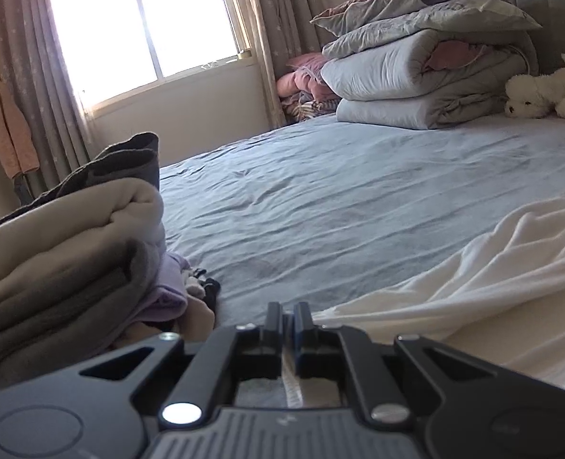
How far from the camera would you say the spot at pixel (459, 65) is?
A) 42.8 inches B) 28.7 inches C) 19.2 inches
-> B) 28.7 inches
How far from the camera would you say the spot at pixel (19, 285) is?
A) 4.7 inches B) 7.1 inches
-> B) 7.1 inches
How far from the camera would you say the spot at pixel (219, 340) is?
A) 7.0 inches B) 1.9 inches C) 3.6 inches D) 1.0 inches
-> C) 3.6 inches
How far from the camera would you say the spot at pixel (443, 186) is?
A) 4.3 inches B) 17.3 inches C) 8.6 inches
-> B) 17.3 inches
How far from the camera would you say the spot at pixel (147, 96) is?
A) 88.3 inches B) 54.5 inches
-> A) 88.3 inches
